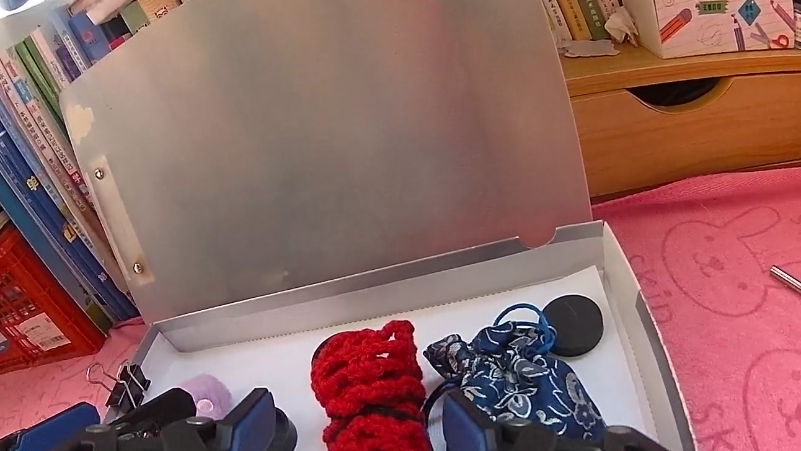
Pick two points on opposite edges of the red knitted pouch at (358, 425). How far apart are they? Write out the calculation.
Physical size ≈ 4.2 cm
Edge pixels: (323, 431), (424, 415)
Size in the image = √((424 - 323)² + (431 - 415)²) = 102 px
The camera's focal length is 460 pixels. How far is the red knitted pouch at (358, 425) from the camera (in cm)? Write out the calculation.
Distance = focal length · physical size / size in the image = 460 · 4.2 / 102 = 18.9 cm
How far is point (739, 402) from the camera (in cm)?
15.0
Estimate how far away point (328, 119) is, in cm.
24.0
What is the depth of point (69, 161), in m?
0.290
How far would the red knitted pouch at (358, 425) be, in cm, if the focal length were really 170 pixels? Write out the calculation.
Distance = focal length · physical size / size in the image = 170 · 4.2 / 102 = 7.0 cm
